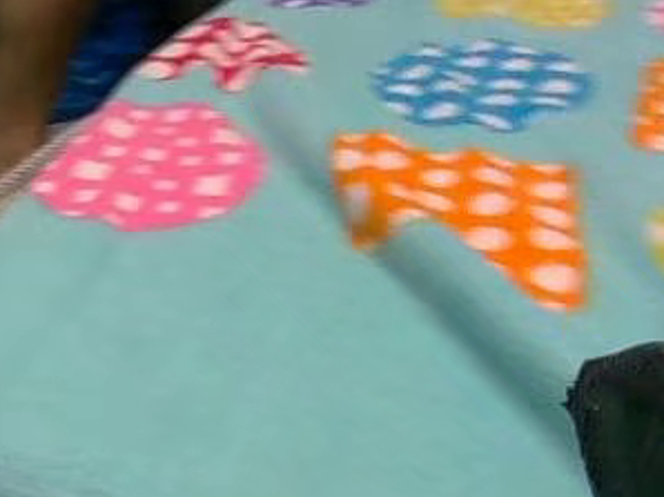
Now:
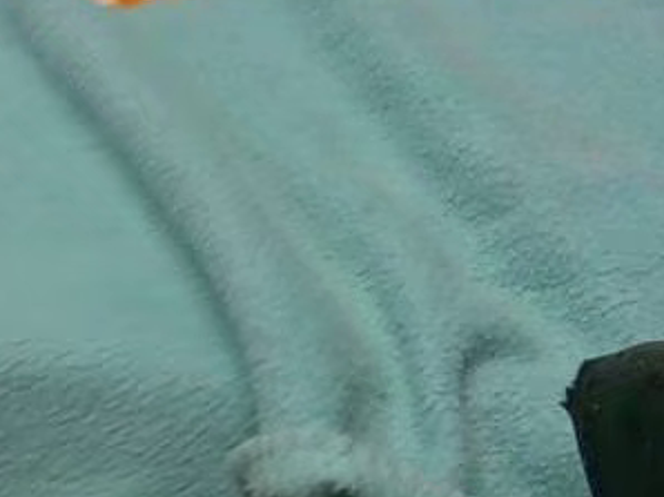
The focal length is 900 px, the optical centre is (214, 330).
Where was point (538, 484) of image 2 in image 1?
out of view
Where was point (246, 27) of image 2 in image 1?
hidden
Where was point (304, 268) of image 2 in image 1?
out of view
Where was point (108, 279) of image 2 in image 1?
out of view
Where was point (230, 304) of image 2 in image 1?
out of view
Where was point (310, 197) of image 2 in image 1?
out of view
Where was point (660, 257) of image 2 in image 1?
out of view
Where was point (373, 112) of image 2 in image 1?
out of view
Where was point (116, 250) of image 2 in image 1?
out of view
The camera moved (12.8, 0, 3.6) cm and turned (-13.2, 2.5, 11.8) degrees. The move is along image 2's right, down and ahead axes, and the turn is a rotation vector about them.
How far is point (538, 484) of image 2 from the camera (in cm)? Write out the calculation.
Same point in image 1: out of view, so can't triangulate
Estimated depth ≈ 17.2 cm
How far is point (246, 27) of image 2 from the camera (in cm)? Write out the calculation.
Same point in image 1: hidden, so can't triangulate
Estimated depth ≈ 29.3 cm
